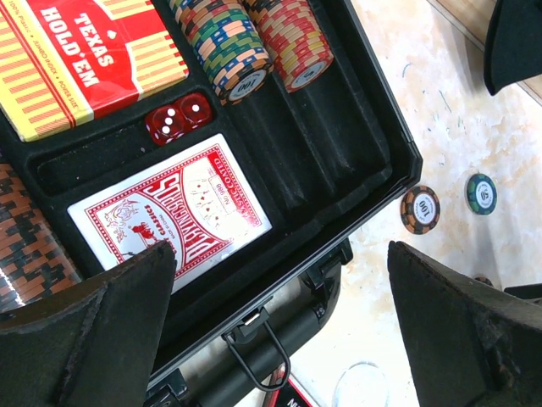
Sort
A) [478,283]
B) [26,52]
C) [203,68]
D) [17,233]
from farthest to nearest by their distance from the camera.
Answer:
[203,68]
[26,52]
[17,233]
[478,283]

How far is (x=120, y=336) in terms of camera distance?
10.0cm

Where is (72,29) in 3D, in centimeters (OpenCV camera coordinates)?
(-9.9, -8.7, 18.3)

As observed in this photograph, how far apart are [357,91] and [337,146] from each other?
0.042 meters

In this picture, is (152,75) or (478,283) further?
(152,75)

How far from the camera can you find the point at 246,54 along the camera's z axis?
0.672 ft

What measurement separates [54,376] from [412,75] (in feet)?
1.131

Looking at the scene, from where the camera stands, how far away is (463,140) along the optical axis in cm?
35.3

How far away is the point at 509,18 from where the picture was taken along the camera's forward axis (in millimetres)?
318

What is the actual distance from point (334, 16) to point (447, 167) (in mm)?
182

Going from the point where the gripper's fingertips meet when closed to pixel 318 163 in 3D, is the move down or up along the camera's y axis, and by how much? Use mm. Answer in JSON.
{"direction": "up", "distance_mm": 46}

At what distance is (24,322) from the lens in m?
0.071

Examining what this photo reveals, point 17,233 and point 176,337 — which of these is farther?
point 176,337

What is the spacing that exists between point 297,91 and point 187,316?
0.548ft

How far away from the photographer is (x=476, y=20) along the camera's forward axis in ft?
1.139

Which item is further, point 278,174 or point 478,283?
point 278,174

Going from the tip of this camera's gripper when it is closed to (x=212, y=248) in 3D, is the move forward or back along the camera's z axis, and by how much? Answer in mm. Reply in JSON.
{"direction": "forward", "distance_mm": 59}

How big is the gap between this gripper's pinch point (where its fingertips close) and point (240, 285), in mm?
62

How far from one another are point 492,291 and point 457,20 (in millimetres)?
356

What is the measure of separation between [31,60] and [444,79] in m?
0.335

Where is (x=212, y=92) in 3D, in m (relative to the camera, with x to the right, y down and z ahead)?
(-0.035, -0.065, 0.217)

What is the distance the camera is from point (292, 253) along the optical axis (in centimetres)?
21.4

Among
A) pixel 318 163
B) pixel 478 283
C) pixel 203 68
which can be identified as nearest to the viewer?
pixel 478 283

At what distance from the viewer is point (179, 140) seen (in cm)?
21.0

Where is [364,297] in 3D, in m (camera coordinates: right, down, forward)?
(0.074, 0.074, 0.285)

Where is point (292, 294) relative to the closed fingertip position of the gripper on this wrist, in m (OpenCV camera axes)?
(0.011, 0.043, 0.102)

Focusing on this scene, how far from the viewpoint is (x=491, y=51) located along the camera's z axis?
1.074 feet
